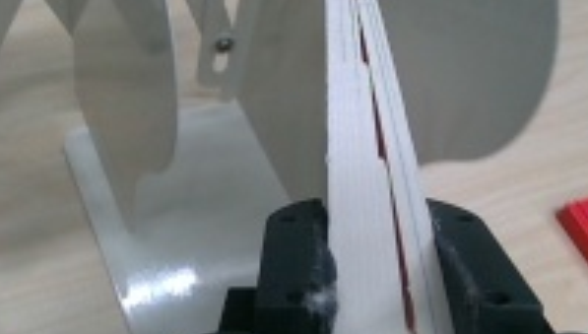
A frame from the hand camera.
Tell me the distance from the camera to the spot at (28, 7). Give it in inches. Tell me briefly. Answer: Depth: 13.1 in.
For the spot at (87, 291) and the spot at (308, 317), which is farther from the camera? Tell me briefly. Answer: That's the spot at (87, 291).
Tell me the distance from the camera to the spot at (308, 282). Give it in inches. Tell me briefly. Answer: Estimated at 3.2 in.
